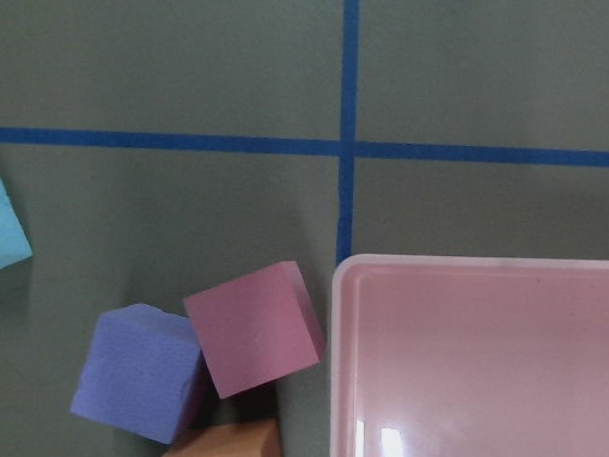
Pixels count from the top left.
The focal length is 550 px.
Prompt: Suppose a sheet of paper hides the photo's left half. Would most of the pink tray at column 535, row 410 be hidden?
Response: no

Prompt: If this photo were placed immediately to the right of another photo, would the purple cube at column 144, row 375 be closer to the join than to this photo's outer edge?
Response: yes

